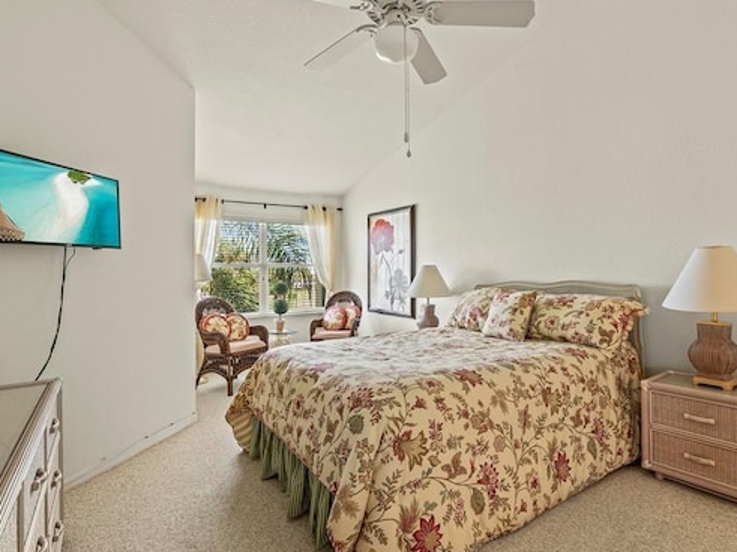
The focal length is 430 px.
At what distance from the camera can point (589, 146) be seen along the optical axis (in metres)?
3.12

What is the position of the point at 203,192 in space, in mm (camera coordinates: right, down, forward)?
(-2009, -1020, 5479)

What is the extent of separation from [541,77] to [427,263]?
2034 millimetres

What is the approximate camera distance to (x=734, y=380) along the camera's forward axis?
2.13 m

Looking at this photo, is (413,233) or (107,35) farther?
(413,233)

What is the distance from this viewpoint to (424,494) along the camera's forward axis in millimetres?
1628

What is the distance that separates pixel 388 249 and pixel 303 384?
327 centimetres

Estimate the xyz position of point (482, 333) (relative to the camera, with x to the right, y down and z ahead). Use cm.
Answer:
(83, 42, 308)

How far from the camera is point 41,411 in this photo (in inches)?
55.9

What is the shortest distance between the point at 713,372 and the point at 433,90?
3.09m

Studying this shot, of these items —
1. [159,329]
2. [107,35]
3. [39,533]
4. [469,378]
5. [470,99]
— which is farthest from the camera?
[470,99]

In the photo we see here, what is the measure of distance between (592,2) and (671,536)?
11.2ft

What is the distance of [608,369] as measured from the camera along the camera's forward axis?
241cm

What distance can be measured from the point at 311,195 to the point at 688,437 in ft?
16.7

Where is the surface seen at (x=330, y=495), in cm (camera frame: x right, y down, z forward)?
(-15, 91, 180)

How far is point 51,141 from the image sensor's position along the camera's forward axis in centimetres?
233

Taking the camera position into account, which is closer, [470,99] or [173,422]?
[173,422]

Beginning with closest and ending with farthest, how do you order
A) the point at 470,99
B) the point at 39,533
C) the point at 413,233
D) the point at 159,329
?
the point at 39,533 → the point at 159,329 → the point at 470,99 → the point at 413,233

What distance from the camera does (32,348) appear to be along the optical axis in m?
2.23

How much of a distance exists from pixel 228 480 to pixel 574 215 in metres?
2.95

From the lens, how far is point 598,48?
3061mm

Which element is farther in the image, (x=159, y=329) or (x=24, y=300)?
(x=159, y=329)

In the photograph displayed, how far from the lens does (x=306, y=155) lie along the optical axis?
4936 millimetres
